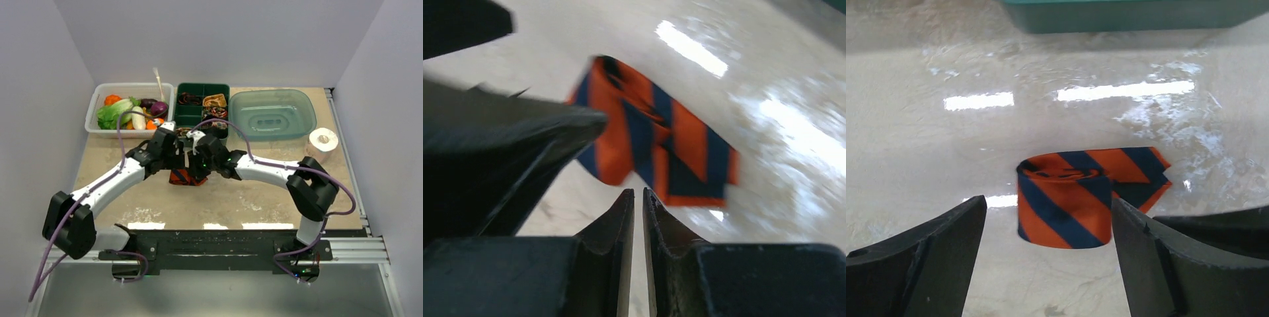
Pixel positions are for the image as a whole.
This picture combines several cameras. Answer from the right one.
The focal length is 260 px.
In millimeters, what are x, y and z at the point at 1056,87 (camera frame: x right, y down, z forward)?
(-4, -68, 240)

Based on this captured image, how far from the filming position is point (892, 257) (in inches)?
2.66

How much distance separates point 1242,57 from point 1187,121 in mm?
76

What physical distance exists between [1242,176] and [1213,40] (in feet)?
0.44

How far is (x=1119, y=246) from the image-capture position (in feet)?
0.42

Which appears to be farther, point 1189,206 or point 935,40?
point 1189,206

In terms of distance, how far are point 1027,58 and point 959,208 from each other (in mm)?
165

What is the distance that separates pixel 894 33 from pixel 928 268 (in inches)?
9.25

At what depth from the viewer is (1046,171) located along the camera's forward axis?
0.750 feet

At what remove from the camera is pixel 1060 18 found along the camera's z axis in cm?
19.0

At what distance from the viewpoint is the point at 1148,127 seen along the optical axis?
247 millimetres

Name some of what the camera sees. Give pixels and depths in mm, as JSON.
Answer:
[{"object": "glossy tan tabletop", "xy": [944, 145], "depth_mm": 245}, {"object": "orange-and-dark-blue diagonally striped fabric necktie", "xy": [1064, 208], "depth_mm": 195}]

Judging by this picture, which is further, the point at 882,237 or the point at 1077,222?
the point at 882,237

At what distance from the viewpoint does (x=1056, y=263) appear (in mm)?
265

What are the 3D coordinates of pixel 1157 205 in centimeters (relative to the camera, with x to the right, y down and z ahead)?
(9.6, 4.5, 25.8)

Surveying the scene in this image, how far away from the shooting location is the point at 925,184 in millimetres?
250

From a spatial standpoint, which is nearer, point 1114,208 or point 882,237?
point 1114,208

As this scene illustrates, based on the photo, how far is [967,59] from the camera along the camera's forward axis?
0.23 m
